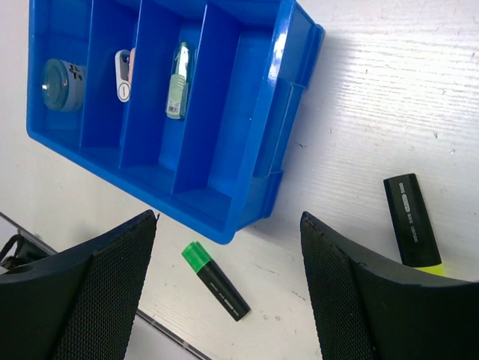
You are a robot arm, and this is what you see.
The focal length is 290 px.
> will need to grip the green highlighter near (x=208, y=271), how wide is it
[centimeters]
2.5 cm.
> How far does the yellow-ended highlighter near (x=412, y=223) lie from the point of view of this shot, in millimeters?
231 mm.
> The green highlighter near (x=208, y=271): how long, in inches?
4.1 in.
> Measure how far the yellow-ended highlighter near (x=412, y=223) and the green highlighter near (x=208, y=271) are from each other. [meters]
0.221 m.
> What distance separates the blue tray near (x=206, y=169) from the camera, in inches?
13.1 in.
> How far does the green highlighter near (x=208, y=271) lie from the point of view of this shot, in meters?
0.347 m.
